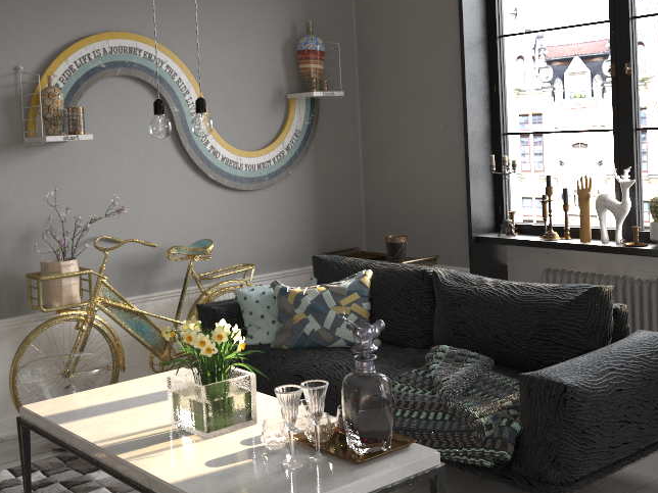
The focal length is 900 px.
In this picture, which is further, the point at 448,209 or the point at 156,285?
the point at 448,209

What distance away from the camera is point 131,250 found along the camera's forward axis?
5048 mm

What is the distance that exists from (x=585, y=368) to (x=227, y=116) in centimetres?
288

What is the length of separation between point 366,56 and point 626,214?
6.82 ft

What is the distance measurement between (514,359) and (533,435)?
2.32 ft

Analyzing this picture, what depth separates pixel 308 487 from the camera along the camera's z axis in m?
2.51

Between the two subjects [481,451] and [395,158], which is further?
[395,158]

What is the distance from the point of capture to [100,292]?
15.5 ft

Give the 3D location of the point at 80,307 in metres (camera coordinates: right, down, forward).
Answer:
(-1.33, 0.33, 4.84)

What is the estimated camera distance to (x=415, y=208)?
19.1ft

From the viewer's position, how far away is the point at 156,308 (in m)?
5.18

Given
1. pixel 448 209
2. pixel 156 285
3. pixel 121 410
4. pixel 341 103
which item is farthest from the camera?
pixel 341 103

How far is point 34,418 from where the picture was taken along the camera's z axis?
328 cm

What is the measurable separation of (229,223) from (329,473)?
303 centimetres

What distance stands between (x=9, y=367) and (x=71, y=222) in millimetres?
807

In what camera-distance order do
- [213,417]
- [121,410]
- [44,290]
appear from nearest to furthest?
1. [213,417]
2. [121,410]
3. [44,290]

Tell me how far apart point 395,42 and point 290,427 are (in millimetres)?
3647

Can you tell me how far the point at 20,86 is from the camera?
14.9ft

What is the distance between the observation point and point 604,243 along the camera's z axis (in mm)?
4889

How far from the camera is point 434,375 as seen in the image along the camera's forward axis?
3.73 meters

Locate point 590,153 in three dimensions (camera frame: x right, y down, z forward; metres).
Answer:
(11.55, -4.14, 40.20)

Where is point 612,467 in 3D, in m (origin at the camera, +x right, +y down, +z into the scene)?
(1.02, 0.79, 3.37)
